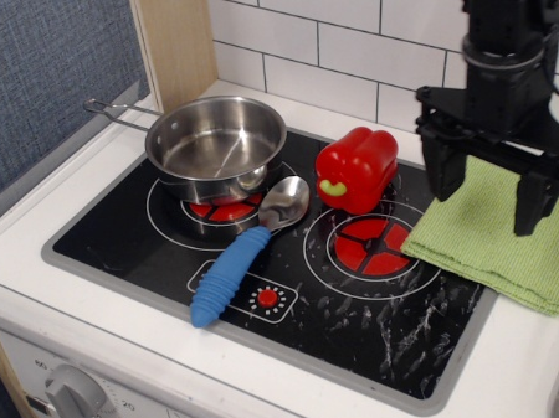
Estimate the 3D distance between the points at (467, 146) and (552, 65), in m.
0.063
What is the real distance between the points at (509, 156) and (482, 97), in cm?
4.0
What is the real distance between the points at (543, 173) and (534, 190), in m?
0.011
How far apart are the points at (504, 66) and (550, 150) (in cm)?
5.3
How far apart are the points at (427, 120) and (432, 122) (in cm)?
0.3
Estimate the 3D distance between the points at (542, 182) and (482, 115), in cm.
4.7
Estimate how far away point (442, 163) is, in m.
0.446
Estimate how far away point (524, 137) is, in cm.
39.7
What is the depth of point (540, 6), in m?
0.347
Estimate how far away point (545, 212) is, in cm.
44.1
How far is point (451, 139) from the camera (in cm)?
43.7
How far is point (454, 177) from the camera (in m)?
0.467
